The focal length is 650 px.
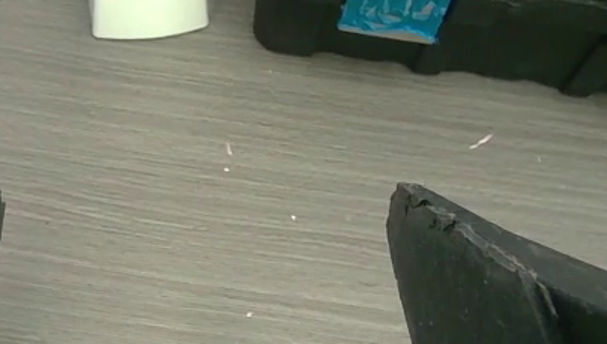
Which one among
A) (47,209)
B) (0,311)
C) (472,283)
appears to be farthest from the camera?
(47,209)

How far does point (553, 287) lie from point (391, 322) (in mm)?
327

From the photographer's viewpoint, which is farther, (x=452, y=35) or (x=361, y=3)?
(x=452, y=35)

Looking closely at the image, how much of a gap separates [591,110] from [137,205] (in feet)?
1.17

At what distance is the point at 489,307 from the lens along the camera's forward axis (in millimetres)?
104

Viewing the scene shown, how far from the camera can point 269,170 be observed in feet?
1.48

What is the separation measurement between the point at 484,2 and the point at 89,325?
312 mm

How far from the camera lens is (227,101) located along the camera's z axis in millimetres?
476

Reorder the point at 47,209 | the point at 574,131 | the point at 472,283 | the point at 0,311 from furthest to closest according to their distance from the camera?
1. the point at 574,131
2. the point at 47,209
3. the point at 0,311
4. the point at 472,283

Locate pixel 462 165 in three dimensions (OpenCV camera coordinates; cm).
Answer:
(11.0, -0.5, 48.3)

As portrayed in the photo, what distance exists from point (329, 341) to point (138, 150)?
6.89 inches

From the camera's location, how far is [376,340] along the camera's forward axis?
40.1 cm

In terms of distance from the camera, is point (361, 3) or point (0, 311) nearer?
point (0, 311)

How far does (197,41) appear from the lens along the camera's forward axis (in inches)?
19.79

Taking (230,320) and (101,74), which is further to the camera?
(101,74)

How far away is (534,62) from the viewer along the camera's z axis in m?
0.51

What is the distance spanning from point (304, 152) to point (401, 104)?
0.09m

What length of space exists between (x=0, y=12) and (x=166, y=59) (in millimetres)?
140

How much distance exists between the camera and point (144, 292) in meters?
0.39

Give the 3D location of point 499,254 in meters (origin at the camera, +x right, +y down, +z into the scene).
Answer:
(0.029, 0.012, 0.103)

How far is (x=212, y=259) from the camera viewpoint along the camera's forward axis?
1.333 feet

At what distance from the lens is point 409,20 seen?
43.5 centimetres

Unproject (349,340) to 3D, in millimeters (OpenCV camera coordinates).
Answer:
(25, 98, 397)
